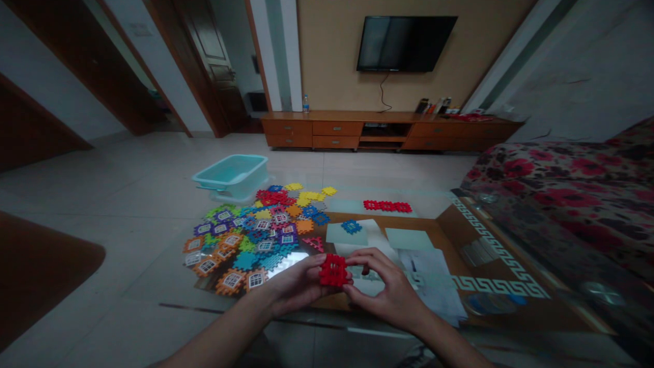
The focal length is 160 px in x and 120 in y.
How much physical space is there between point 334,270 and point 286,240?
0.23 meters

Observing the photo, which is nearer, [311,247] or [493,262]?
[311,247]

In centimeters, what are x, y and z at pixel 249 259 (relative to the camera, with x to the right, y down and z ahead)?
(-19.8, 25.4, 40.2)

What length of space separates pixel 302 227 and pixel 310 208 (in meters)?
0.10

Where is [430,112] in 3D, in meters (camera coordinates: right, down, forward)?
(1.175, -1.078, 1.886)

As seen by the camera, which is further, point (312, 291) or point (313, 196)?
point (313, 196)

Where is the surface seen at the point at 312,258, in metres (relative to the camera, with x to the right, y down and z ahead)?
(-0.023, 0.154, 0.251)

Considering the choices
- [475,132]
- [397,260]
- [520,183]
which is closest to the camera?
[397,260]

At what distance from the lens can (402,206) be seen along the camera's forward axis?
601 mm

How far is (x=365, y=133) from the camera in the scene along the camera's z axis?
1764mm

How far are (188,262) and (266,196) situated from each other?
0.32 m

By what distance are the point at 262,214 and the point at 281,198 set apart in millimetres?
112

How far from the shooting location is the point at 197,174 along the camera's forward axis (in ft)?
1.72

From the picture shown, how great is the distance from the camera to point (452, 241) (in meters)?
0.82

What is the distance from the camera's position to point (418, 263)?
0.73 meters

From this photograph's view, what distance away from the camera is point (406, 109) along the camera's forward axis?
6.127 ft

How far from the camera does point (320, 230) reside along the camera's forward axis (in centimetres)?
49.4

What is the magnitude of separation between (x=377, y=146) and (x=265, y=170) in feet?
5.15

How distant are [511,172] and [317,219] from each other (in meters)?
1.11

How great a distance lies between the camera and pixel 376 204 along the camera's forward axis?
1.988 ft

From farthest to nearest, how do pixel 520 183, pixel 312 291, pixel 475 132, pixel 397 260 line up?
pixel 475 132 → pixel 520 183 → pixel 397 260 → pixel 312 291

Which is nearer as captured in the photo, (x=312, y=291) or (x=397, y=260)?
(x=312, y=291)

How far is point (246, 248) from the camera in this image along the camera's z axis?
0.43 metres
